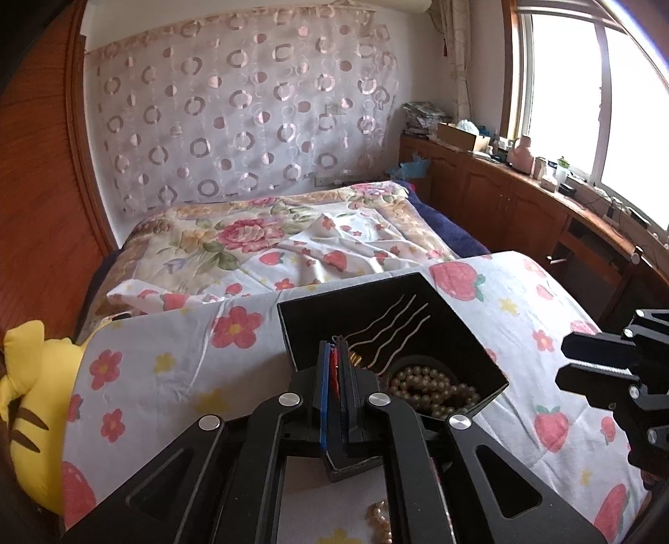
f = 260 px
Pixel (489, 360) and pixel (423, 269) differ in depth, and the closer of them is pixel (489, 360).
Looking through the camera, pixel (463, 302) is about 27.4 centimeters away.
Seen from the camera, pixel (320, 485) lies at a depth of 13.6 centimeters.
Comparing pixel (282, 353) with pixel (321, 468), the object at greater depth is pixel (282, 353).
The scene depth at pixel (510, 129) is 127.1 centimeters.
The vector from pixel (320, 485) to pixel (423, 269) has a length of 26.8 centimeters.
